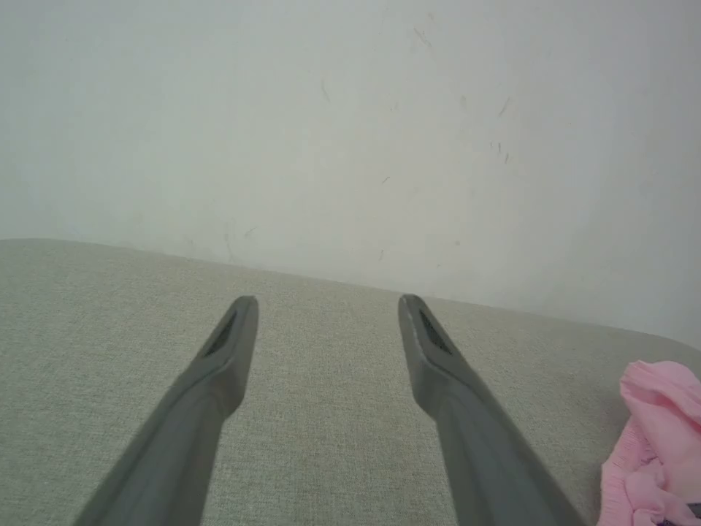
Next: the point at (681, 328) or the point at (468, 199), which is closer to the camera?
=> I'd say the point at (468, 199).
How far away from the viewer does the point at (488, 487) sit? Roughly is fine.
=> The depth is 58 mm.
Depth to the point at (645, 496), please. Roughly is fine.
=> Maybe 230 mm.
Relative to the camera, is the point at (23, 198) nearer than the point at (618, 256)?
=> Yep
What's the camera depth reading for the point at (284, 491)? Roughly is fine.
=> Close to 205 mm.
